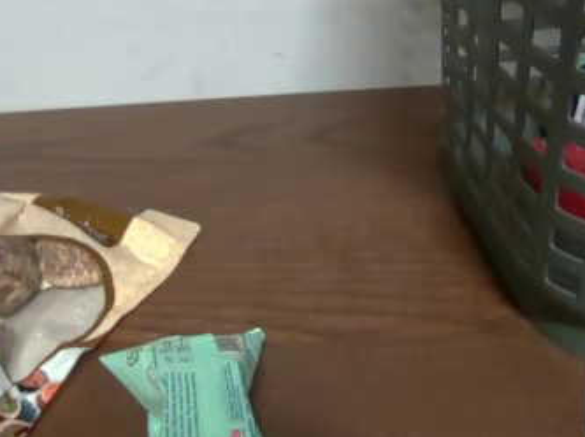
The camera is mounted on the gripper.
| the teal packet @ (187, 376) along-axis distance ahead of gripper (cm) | 12 |
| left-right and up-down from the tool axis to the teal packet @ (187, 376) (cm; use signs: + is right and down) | -2, 11 |
